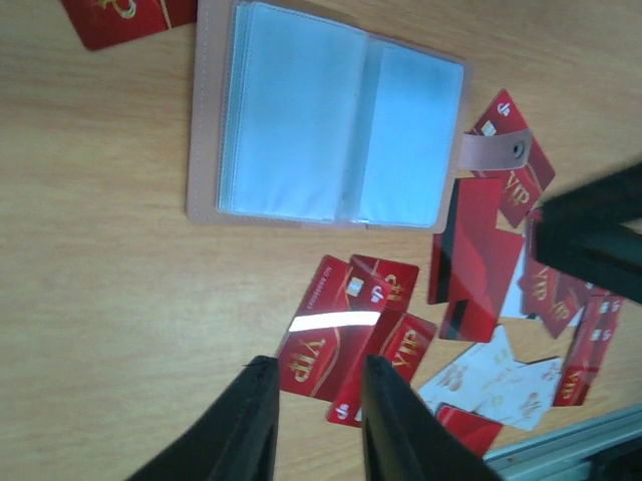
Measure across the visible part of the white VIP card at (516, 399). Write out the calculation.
True size: about 5.8 cm
Endpoints: (506, 424), (531, 364)
Size in the image = sqrt((531 - 506)^2 + (424 - 364)^2) = 65 px
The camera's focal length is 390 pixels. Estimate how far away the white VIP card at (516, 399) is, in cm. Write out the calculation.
Depth = focal length * true size / size in the image = 390 * 5.8 / 65 = 34.8 cm
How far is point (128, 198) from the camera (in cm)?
17.7
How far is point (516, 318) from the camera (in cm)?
30.9
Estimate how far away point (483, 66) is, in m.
0.240
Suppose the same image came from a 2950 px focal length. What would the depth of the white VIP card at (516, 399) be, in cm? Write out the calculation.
Depth = focal length * true size / size in the image = 2950 * 5.8 / 65 = 263.2 cm
